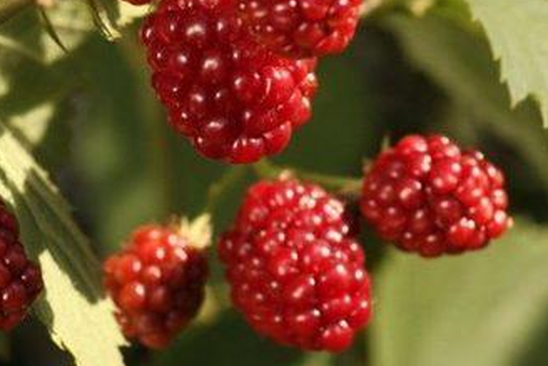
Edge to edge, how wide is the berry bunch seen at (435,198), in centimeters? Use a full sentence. From the image, the width of the berry bunch seen at (435,198) is estimated at 1.4 centimeters.
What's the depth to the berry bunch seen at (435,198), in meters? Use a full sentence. In camera coordinates, the berry bunch seen at (435,198) has a depth of 0.285 meters.
